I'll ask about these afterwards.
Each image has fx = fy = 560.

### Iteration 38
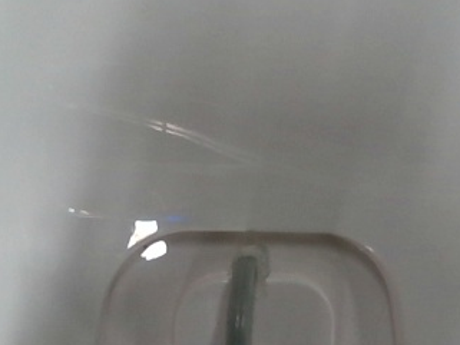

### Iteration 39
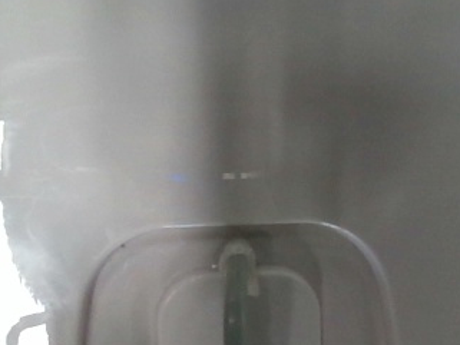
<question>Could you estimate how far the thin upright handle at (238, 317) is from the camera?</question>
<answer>16.9 centimetres</answer>
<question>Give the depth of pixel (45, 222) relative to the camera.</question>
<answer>19.0 centimetres</answer>
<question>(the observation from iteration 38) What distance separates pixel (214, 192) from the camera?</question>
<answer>18.1 centimetres</answer>
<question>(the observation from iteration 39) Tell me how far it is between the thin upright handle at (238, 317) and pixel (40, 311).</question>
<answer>7.0 centimetres</answer>
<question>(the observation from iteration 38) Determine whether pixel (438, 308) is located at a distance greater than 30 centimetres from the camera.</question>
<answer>No</answer>
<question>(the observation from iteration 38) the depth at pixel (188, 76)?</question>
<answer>17.5 centimetres</answer>
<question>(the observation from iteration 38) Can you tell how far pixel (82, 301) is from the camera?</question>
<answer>18.2 centimetres</answer>
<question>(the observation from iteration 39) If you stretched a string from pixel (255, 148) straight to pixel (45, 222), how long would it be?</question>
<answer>7.5 centimetres</answer>
